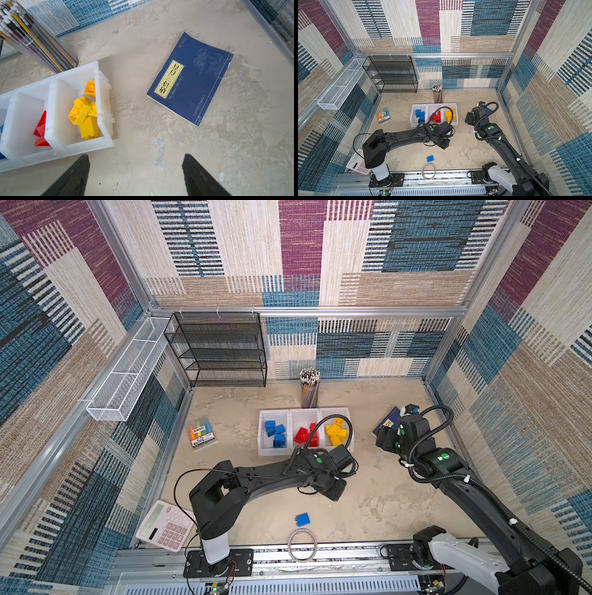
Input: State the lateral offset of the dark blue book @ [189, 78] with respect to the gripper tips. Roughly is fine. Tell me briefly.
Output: Approximately 0.13 m to the right.
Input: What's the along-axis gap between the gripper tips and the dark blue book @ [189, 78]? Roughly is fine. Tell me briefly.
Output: 0.21 m in the pointing direction.
